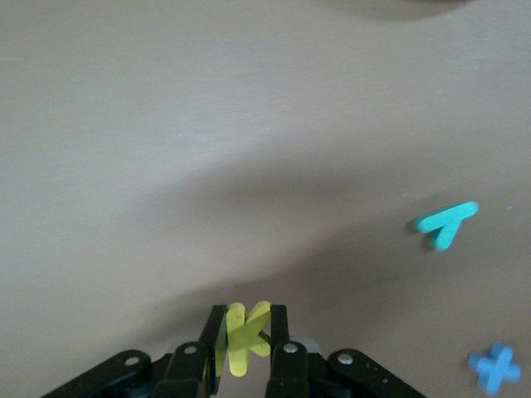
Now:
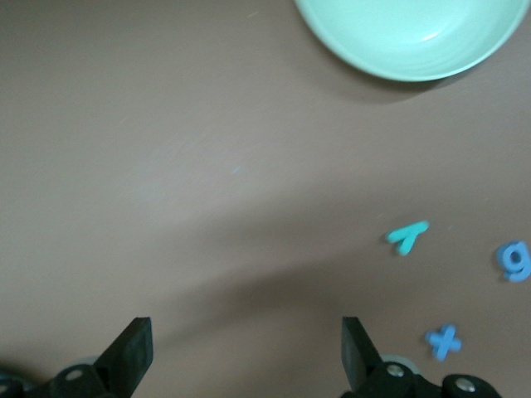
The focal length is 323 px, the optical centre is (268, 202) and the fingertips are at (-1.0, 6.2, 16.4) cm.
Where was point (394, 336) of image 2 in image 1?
[425, 361]
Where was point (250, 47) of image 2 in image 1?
out of view
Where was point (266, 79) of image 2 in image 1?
out of view
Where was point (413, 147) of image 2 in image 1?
[457, 89]
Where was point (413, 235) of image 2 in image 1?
[455, 221]
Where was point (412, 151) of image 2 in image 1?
[456, 95]
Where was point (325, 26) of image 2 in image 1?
out of view
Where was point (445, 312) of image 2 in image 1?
[497, 329]
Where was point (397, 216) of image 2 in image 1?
[433, 194]
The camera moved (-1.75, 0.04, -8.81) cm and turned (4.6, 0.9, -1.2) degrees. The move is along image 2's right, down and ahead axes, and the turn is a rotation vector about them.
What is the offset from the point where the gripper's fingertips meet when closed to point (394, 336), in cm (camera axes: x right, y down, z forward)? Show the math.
Match in image 1: (425, 361)
Lens distortion: small
With the camera's turn undone = (425, 361) rotated by (-4.6, -0.9, 1.2) degrees = (422, 397)
Shift in y = 397 - 336 = 61 px
Pixels from centre = 397 - 202 = 195 px
Depth = (focal length * move down - pixels from centre * move ahead) / shift = (323 * 0.04 - 195 * (-8.81)) / 61 = (12.92 - (-1717.95)) / 61 = 1730.87 / 61 = 28.4 cm
Right of the camera: about 11.2 cm
Down from the camera: about 11.9 cm
Offset = (right, down, depth) - fingertips = (11.2, 11.9, 28.4) - (-1.0, 6.2, 16.4) = (12.2, 5.7, 12.0) cm
Would the fingertips close on that exact spot? no
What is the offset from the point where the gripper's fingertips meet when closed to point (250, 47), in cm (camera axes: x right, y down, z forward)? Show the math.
Match in image 1: out of view, so can't triangulate
Depth by eye: about 27.0 cm
Right of the camera = (x - centre x) * depth / focal length = (250 - 268) * 27.0 / 323 = -1.5 cm
Down from the camera = (y - centre y) * depth / focal length = (47 - 202) * 27.0 / 323 = -13.0 cm
Offset = (right, down, depth) - fingertips = (-1.5, -13.0, 27.0) - (-1.0, 6.2, 16.4) = (-0.5, -19.2, 10.6) cm
Would the fingertips close on that exact spot? no
